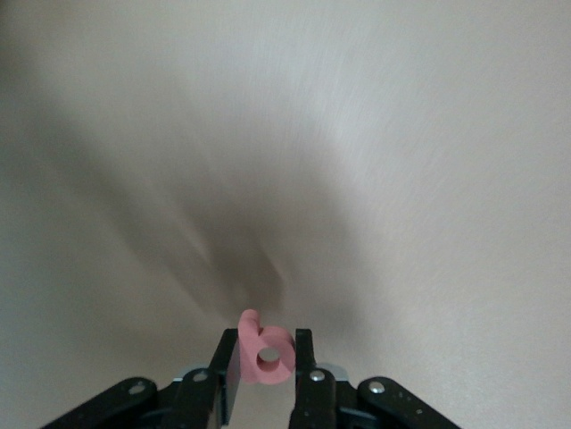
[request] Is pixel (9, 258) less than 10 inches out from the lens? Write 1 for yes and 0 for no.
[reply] 1
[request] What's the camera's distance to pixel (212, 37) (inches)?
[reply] 5.8 inches
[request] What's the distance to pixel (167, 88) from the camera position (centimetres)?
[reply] 15.3 centimetres
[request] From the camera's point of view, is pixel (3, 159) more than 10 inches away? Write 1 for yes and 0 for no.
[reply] 0
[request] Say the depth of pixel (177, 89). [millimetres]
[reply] 153 millimetres
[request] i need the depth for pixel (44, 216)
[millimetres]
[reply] 164 millimetres
